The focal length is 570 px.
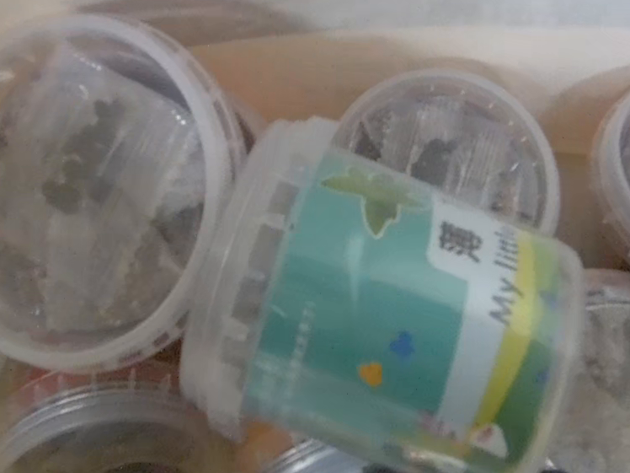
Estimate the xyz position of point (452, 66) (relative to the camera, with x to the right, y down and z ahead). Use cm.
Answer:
(4.1, -4.9, 17.3)

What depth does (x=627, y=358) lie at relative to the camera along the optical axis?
16.1 centimetres

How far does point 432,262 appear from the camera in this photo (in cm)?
10.7

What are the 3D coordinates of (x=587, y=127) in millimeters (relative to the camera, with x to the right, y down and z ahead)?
(77, -30, 171)

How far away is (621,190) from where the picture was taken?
15.6 cm

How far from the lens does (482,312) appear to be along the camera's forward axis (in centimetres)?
10.5

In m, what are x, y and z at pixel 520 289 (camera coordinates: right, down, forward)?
(0.036, 0.008, 0.107)

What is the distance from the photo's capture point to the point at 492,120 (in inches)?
6.60

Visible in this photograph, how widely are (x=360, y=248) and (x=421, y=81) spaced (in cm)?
8.0

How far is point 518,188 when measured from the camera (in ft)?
0.541

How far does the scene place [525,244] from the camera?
11.3 cm

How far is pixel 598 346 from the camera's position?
16.2cm

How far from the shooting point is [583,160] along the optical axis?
170mm
